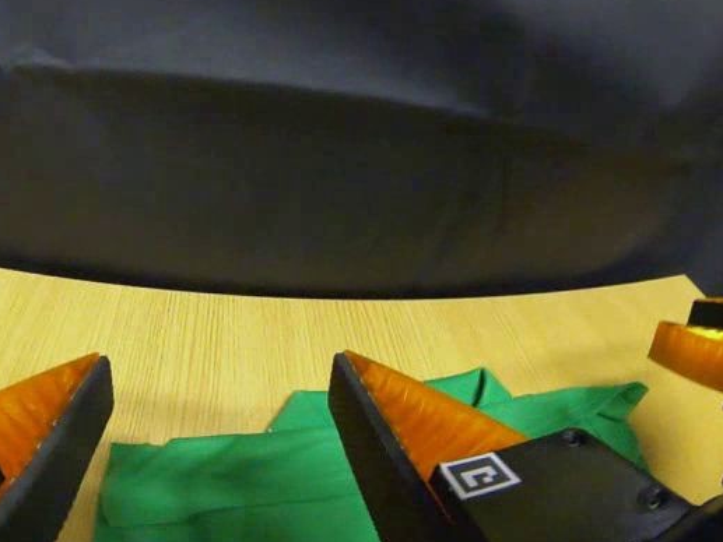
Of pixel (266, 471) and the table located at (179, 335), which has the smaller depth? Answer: It's pixel (266, 471).
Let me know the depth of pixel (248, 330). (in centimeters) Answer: Its depth is about 28.9 cm.
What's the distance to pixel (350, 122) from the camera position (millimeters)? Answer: Maybe 249 mm.
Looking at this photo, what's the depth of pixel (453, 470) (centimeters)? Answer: It's roughly 8.5 cm from the lens.
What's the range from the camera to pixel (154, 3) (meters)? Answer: I'd estimate 0.167 m.
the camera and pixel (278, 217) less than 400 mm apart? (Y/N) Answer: Y
